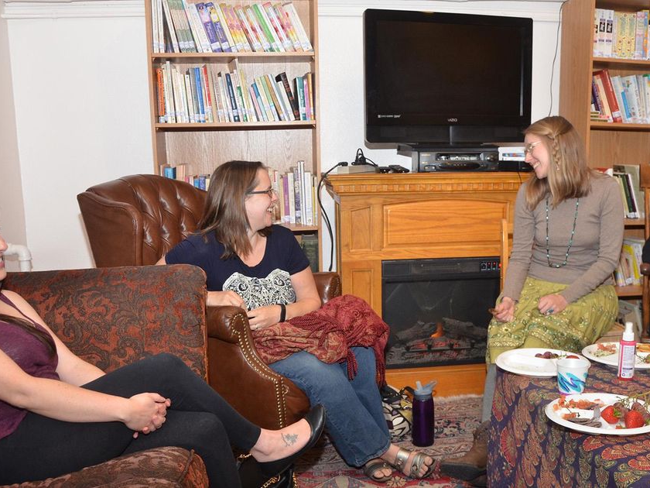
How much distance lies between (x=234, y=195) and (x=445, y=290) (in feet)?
3.93

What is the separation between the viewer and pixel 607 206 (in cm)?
232

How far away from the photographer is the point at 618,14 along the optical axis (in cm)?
306

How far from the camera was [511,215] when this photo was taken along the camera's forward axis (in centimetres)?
290

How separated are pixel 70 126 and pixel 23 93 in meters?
0.25

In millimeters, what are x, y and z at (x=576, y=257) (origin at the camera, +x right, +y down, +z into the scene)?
(953, 51, 2377)

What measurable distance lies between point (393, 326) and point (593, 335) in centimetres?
93

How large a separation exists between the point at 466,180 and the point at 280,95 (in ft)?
3.12

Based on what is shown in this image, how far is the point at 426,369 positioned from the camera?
297 cm

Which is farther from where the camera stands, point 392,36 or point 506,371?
point 392,36

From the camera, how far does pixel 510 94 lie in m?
3.08

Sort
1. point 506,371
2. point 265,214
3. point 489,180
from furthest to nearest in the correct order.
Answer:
point 489,180
point 265,214
point 506,371

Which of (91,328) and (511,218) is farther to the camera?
(511,218)

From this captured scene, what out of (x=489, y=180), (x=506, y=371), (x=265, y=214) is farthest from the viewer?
(x=489, y=180)

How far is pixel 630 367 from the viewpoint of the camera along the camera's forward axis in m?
1.55

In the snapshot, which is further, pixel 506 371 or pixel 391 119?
pixel 391 119

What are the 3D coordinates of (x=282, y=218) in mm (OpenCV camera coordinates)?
(-207, -126, 3130)

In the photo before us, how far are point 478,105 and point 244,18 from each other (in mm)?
1173

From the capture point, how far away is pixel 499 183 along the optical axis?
9.31 ft

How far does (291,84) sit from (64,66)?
1.08 m

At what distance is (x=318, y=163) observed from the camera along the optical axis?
298 centimetres

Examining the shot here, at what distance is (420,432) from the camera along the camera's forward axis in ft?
7.85

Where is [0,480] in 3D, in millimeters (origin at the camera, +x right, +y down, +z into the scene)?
(-689, 503, 1403)
